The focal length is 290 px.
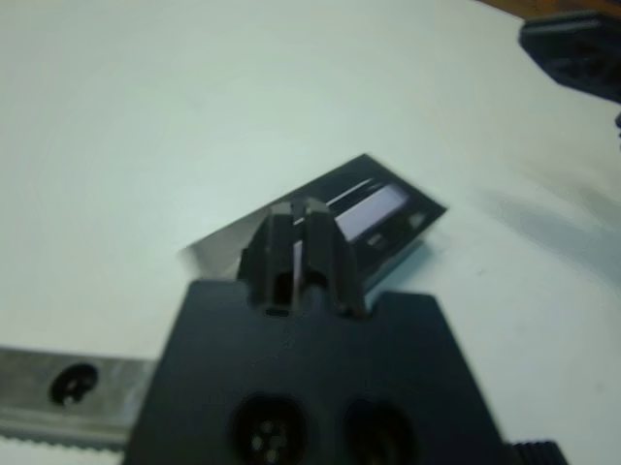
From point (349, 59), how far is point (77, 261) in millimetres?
293

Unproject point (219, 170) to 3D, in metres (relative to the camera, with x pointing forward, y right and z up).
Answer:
(0.171, -0.046, 0.038)

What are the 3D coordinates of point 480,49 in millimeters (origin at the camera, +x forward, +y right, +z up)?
(352, 231, 231)

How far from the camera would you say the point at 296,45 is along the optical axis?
0.974 ft

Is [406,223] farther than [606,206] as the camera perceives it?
No

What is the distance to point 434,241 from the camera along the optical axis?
5.95 inches

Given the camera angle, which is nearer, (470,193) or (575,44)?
(575,44)

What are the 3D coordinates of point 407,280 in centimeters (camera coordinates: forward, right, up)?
(13.5, 5.2, -2.2)

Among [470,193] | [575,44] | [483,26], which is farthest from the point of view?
[483,26]

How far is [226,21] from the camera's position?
0.32 metres

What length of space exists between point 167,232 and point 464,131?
0.23m

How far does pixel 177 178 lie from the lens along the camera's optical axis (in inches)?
6.38

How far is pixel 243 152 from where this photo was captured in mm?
183

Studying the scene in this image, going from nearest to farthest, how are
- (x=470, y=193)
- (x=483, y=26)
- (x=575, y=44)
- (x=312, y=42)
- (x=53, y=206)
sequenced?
(x=575, y=44) < (x=53, y=206) < (x=470, y=193) < (x=312, y=42) < (x=483, y=26)

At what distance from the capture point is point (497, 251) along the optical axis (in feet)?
0.50

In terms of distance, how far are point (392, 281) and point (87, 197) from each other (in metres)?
0.16

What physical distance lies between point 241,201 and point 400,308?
0.384 feet

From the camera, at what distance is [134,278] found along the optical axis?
0.403 feet

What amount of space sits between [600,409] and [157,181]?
8.98 inches

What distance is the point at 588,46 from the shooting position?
0.10 metres

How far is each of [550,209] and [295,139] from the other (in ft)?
0.55

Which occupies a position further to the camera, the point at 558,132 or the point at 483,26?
the point at 483,26

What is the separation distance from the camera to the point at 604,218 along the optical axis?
178 millimetres
